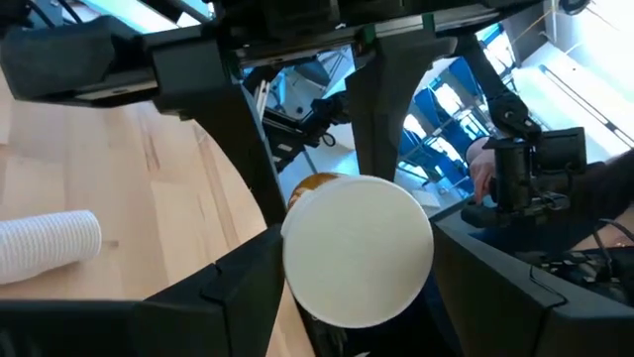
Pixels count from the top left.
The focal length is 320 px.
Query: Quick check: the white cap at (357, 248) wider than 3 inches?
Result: no
